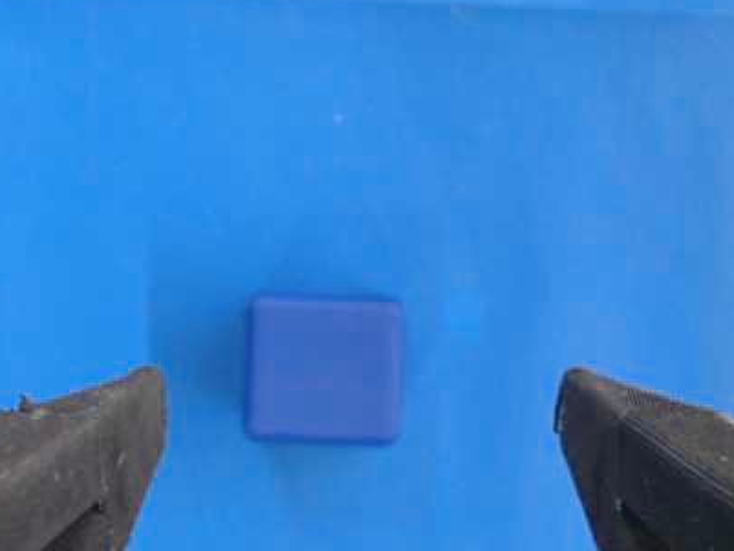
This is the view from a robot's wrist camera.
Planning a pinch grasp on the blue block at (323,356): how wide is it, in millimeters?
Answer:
Approx. 39mm.
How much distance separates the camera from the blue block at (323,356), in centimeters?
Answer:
Approx. 29.9cm.
